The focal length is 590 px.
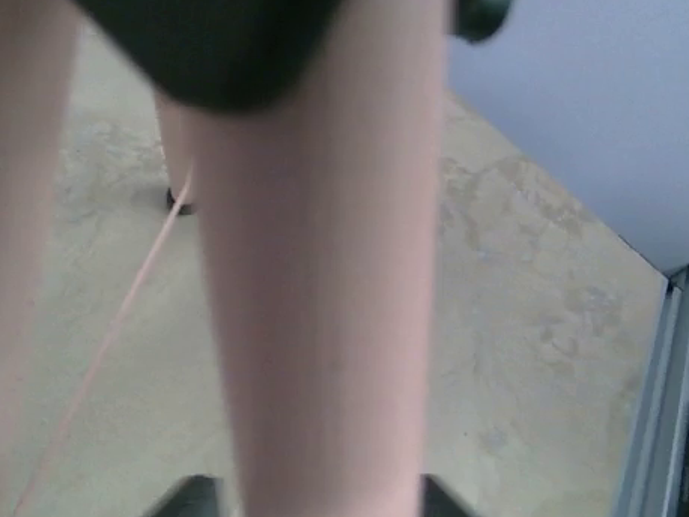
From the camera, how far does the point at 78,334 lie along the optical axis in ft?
0.876

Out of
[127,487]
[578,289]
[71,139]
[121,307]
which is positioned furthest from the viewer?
[578,289]

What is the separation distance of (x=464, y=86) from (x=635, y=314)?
29.9 cm

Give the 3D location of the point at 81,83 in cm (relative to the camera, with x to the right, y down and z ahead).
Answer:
(-16.6, -11.0, 36.6)

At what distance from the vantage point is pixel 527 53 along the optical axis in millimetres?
619

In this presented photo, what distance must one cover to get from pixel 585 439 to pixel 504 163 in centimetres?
27.4

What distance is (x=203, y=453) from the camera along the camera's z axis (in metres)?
0.263

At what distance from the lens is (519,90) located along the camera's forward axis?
63.8 centimetres

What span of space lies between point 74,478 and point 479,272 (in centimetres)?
31.6

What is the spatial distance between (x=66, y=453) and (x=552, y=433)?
29.6 cm

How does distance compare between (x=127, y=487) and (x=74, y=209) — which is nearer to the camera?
(x=127, y=487)

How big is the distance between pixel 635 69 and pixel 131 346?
53.1cm

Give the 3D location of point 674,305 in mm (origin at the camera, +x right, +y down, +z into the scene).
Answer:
(323, 48, 596)

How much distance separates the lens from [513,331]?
42.7 cm

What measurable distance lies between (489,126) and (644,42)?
0.151 metres

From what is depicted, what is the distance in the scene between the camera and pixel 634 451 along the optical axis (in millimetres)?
415

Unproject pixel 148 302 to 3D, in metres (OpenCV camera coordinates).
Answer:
(-0.101, 0.023, 0.296)

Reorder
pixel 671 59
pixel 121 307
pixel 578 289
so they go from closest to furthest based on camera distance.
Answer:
pixel 121 307 < pixel 578 289 < pixel 671 59

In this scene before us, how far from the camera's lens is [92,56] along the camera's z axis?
0.387 m

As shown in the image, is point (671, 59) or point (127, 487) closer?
point (127, 487)

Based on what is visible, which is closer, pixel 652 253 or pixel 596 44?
pixel 596 44

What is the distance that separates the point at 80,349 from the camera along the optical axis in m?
0.263

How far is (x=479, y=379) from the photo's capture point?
380 mm
